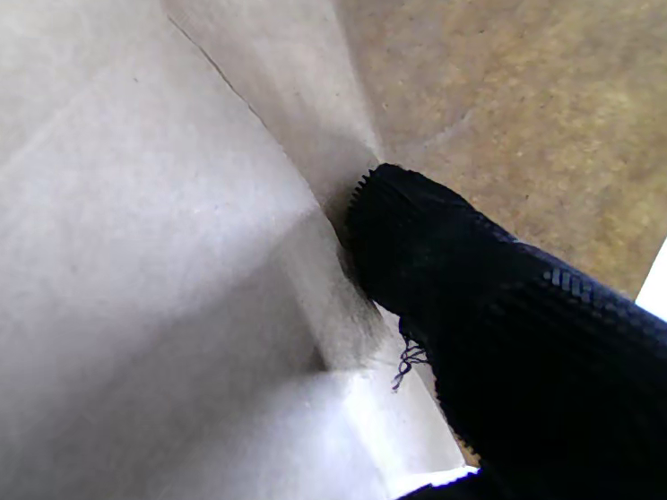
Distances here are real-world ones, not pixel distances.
- how far point <307, 136> from point <528, 270>
- 5.7 centimeters
- how far point <343, 144> from point <385, 88>
- 2.2 centimeters
- how far point <323, 194> from point <494, 247>
- 4.4 centimeters
- What is the distance between the camera and point <528, 270>?
- 7.4 centimeters
- How far is point <273, 164> from where the picture was taken?
- 10.4 centimeters
- i need the depth for point <343, 144>
- 11.6 centimeters
